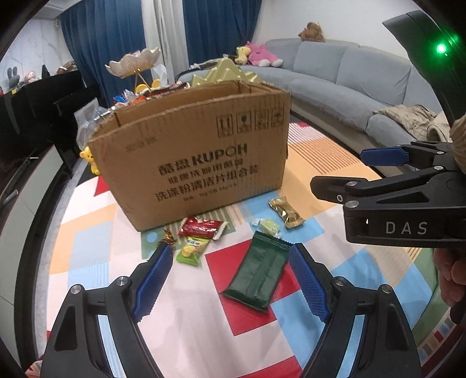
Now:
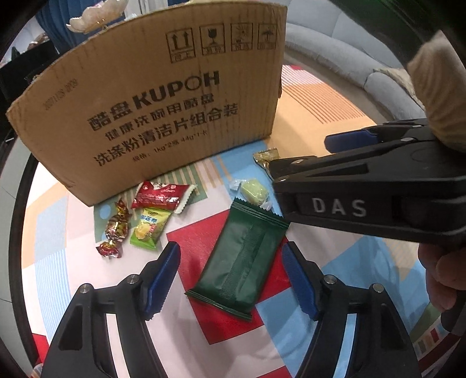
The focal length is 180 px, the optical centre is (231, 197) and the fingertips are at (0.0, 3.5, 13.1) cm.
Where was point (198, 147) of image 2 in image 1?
[229, 195]
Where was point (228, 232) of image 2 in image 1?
[251, 253]
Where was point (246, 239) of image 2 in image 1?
[264, 258]
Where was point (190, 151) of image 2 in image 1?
[223, 198]
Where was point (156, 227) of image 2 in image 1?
[199, 249]
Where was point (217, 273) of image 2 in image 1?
[243, 280]
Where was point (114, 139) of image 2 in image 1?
[173, 183]
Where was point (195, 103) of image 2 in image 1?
[231, 164]
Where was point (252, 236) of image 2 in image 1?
[268, 256]
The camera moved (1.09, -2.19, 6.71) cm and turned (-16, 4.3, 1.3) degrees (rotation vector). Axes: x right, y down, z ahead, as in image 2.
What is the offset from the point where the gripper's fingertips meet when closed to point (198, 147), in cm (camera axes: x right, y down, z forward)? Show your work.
Match in image 1: (229, 195)
Lens distortion: too large to triangulate
Depth ≈ 16.7 cm
Right of the camera ≈ -3.2 cm
Down from the camera ≈ -4.8 cm
Offset = (right, down, depth) - fingertips = (-3.2, -4.8, 16.7) - (0.0, 3.5, 13.1) = (-3.2, -8.3, 3.6) cm
If I closed now, would that point be between the fingertips? no
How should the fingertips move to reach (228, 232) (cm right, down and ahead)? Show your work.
Match in image 1: (251, 253)
Lens distortion: too large to triangulate
Depth ≈ 14.2 cm
Right of the camera = (x - centre x) * depth / focal length = (228 - 231) * 14.2 / 180 = -0.2 cm
Down from the camera = (y - centre y) * depth / focal length = (232 - 197) * 14.2 / 180 = 2.8 cm
Offset = (right, down, depth) - fingertips = (-0.2, 2.8, 14.2) - (0.0, 3.5, 13.1) = (-0.2, -0.7, 1.1) cm
If I closed now, would that point be between the fingertips? maybe
